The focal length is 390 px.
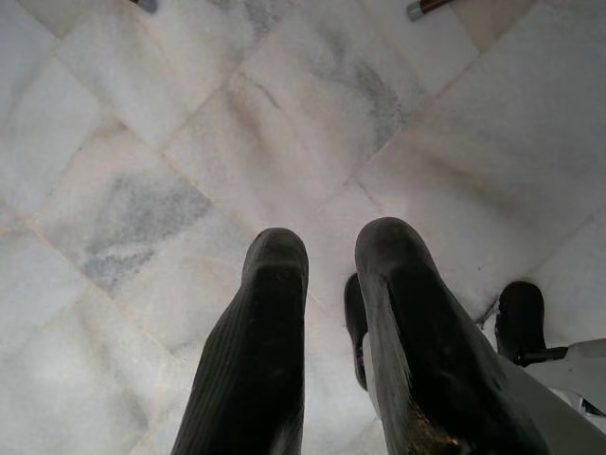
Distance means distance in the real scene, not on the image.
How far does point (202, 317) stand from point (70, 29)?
57.0 centimetres

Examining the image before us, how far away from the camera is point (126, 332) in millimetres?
683

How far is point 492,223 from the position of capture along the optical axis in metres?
0.65

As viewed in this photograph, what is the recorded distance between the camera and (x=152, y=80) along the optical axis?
2.230 feet

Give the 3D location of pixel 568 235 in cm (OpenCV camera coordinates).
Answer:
(44.1, 1.2, 64.1)

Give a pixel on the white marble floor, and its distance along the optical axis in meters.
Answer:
(188, 142), 0.675 meters

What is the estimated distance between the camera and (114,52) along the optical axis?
684 mm

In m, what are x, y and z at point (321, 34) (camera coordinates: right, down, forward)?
(0.026, -0.336, 0.663)

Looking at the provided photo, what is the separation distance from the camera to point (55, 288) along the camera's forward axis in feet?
2.27

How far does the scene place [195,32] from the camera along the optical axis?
26.59 inches

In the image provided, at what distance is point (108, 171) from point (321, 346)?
488mm

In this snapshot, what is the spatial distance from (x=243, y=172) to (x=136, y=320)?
0.32 m

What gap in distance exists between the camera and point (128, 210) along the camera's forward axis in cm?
68.2

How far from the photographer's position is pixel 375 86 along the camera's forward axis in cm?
65.8

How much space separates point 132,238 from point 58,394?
316 millimetres
